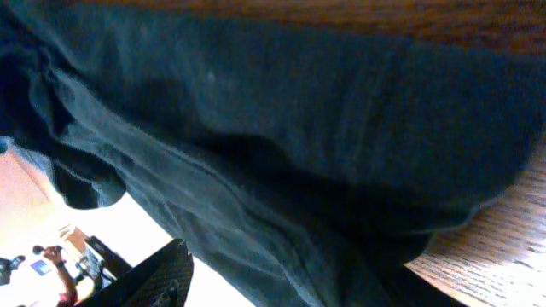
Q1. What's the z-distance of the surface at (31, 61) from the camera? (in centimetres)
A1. From where the picture was taken, the surface at (31, 61) is about 14.6 centimeters away.

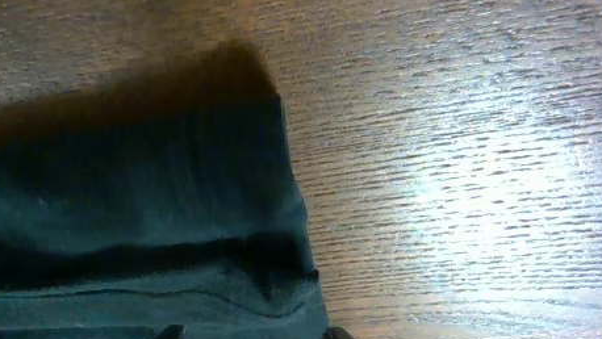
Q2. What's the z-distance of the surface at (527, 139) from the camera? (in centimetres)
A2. From where the picture was taken, the surface at (527, 139) is about 11.3 centimeters away.

